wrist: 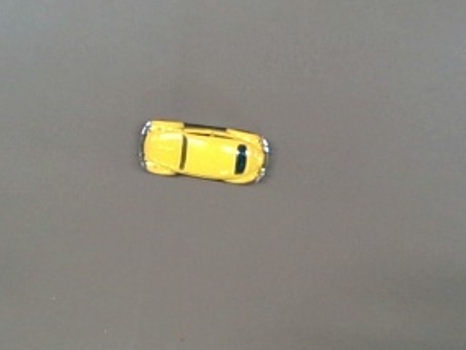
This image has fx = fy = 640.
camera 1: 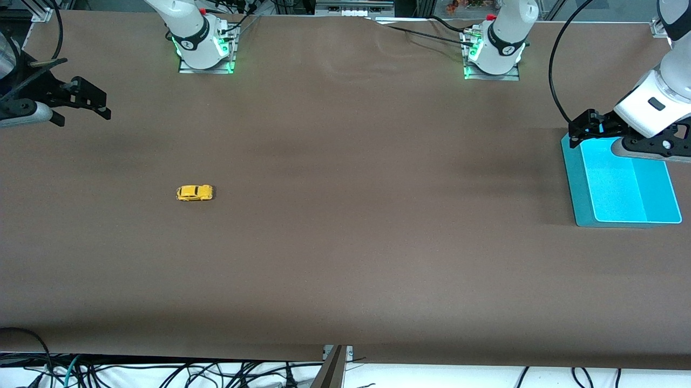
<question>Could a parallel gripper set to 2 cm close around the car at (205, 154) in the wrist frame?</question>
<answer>nope</answer>
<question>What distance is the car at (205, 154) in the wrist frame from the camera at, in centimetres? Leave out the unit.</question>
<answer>53.7</answer>
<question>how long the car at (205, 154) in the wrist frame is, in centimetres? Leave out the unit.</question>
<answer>11.1</answer>
